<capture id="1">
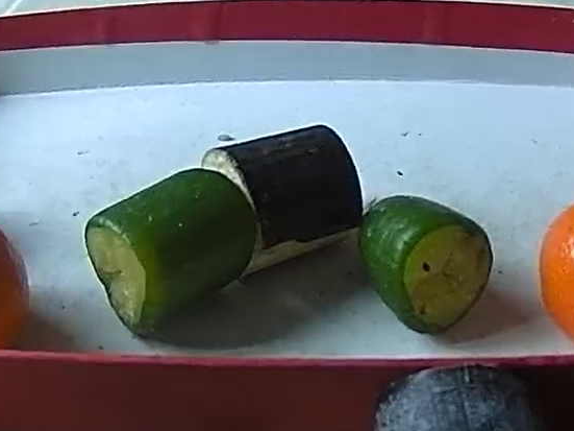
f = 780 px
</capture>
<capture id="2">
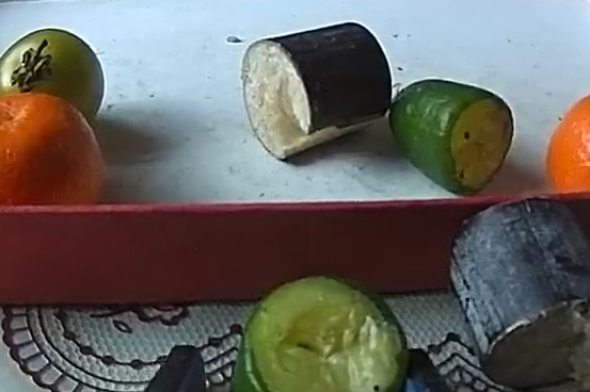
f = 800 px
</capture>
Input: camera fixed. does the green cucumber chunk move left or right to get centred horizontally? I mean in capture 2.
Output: left
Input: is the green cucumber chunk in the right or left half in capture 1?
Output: left
